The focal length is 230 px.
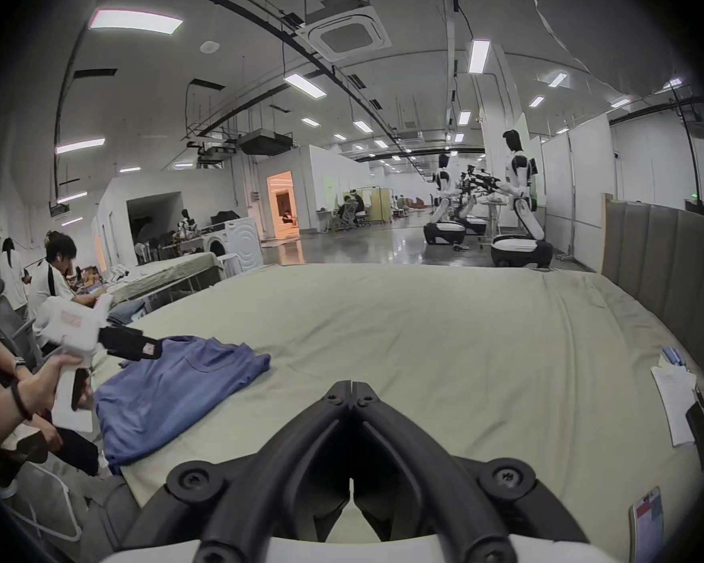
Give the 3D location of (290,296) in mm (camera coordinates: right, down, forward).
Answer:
(-223, 54, 806)

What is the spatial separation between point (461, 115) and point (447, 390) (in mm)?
8104

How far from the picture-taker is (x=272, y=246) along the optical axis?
6.567 m

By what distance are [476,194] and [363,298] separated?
15.570ft

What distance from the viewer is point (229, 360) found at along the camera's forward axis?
0.431m

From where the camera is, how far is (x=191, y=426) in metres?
0.266

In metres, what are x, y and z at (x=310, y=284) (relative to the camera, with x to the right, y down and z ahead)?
(-0.168, 0.010, 0.921)

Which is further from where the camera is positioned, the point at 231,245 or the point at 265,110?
the point at 265,110

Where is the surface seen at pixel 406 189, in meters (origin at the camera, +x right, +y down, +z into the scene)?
(1.979, -3.351, 7.704)

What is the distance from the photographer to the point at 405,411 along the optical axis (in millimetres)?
294

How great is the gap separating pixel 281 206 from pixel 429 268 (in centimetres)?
830.6

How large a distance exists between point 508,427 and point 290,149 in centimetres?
869.2

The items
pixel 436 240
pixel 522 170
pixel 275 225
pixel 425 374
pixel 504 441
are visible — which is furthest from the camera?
pixel 275 225

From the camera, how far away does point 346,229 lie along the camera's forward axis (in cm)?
753.8

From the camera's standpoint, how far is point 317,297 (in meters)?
0.768

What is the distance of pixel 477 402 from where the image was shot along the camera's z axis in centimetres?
28.2

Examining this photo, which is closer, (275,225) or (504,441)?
(504,441)

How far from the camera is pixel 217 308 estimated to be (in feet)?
2.539

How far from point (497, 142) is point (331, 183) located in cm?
575.2

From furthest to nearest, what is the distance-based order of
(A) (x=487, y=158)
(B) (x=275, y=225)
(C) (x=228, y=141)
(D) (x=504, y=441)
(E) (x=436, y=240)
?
(B) (x=275, y=225) → (C) (x=228, y=141) → (A) (x=487, y=158) → (E) (x=436, y=240) → (D) (x=504, y=441)

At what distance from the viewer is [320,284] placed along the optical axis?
90.8 cm

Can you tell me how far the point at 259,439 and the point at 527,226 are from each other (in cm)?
279.3
